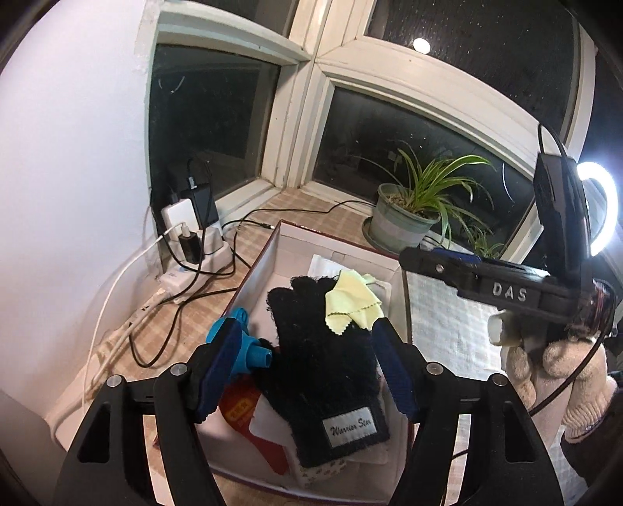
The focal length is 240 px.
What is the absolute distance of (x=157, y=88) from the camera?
21.8 centimetres

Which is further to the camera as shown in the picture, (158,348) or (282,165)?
(282,165)

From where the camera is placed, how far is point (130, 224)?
23.3 centimetres

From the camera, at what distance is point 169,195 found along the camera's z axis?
0.32 meters

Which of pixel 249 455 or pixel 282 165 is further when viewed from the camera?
pixel 282 165

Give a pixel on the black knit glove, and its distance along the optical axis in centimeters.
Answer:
(323, 361), 17.4 centimeters

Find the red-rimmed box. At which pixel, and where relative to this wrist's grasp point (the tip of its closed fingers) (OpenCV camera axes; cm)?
(403, 296), offset (11.3, 1.0, 13.3)

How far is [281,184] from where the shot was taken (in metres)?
0.61

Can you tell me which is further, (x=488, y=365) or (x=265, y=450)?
(x=488, y=365)

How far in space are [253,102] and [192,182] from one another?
0.25 meters

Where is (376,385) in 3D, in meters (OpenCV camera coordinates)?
(0.056, 0.103, 0.170)

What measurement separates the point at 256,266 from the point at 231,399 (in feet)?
0.46

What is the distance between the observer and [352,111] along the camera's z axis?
0.52 metres

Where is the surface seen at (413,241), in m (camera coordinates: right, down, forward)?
(0.218, -0.036, 0.459)

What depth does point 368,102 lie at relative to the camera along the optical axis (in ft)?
1.60

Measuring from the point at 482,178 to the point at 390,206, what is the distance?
30.4 cm

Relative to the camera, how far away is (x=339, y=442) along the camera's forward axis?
4.97 inches

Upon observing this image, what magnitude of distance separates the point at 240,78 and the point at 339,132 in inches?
12.12

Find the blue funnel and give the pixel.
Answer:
[243, 344]

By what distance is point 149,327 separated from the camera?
250 millimetres
